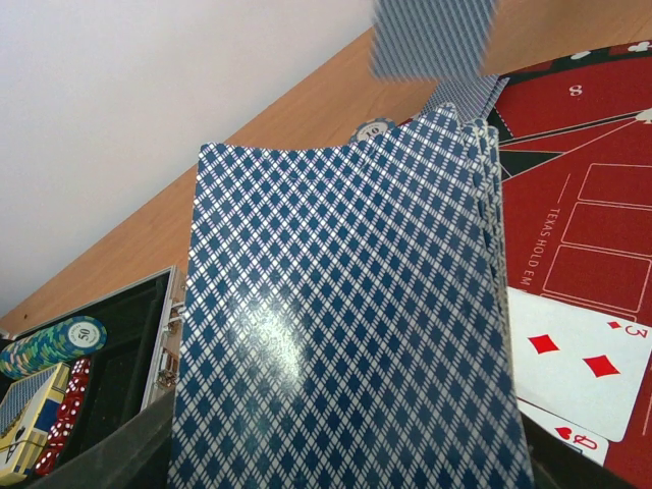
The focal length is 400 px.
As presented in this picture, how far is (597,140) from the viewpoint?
28.6cm

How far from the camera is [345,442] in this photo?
62mm

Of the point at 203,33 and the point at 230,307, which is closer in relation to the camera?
the point at 230,307

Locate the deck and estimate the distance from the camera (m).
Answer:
(346, 326), 0.067 m

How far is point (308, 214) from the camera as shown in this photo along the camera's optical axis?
0.255 feet

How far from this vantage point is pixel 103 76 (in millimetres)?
479

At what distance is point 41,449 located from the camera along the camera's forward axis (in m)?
0.302

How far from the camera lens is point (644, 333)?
19.6 cm

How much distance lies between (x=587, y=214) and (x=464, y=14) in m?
0.147

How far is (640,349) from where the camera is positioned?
0.192m

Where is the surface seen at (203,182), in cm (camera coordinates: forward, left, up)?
(8.3, 2.5, 1.3)

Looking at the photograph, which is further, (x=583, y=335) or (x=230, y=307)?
(x=583, y=335)

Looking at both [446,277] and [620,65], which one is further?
[620,65]

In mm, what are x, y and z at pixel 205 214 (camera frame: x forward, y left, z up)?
(80, 24, 6)

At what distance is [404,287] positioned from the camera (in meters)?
0.068

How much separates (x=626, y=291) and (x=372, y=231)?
20.9 cm

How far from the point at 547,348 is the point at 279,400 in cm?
19.3

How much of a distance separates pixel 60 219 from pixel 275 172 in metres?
0.558
